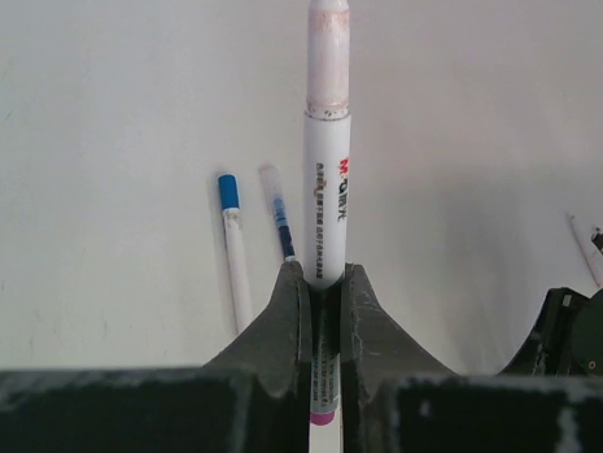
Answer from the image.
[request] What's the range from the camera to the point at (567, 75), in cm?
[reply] roughly 63.1 cm
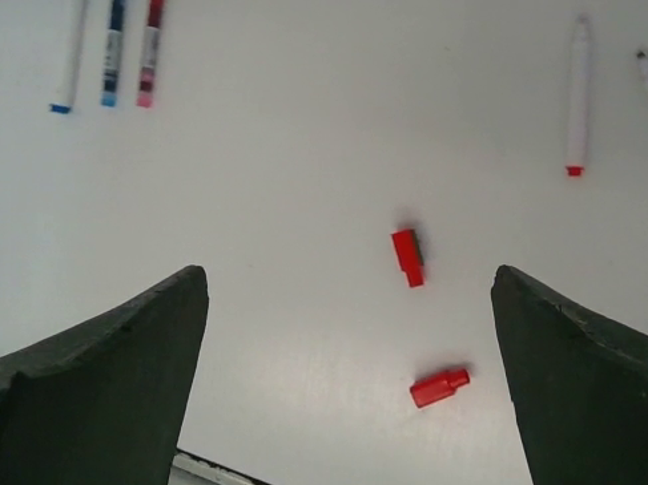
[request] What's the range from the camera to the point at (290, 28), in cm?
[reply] roughly 33.9 cm
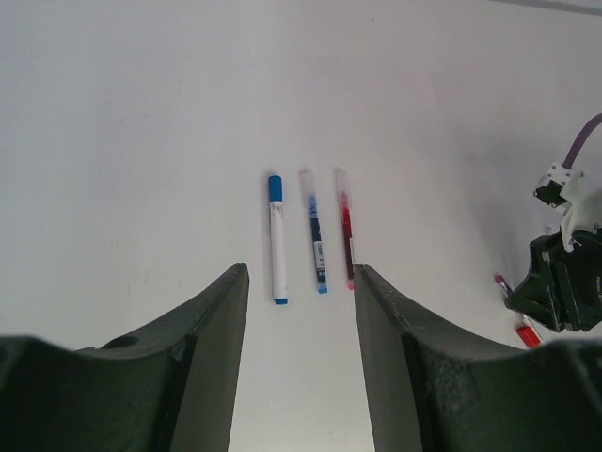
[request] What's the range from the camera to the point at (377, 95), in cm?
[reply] roughly 49.8 cm
